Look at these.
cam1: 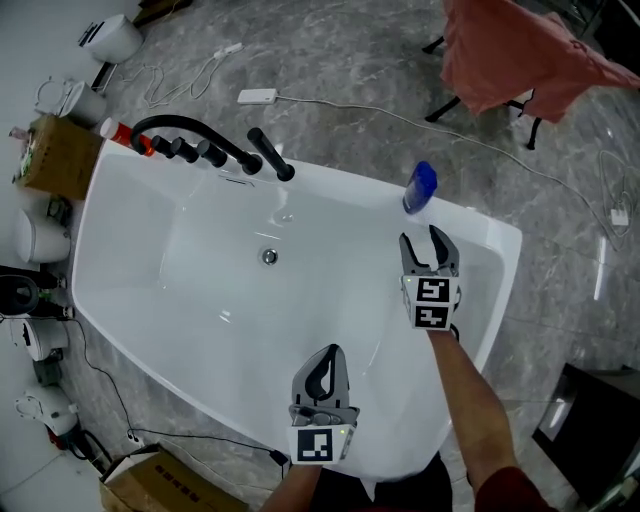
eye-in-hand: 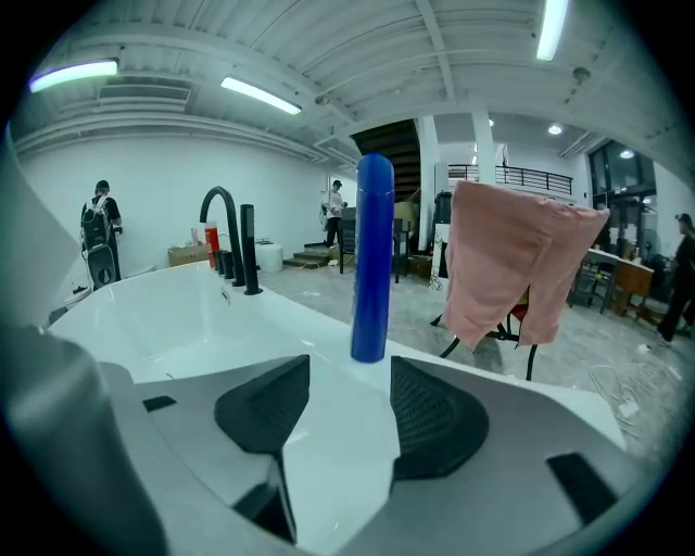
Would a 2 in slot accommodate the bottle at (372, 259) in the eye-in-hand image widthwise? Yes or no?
yes
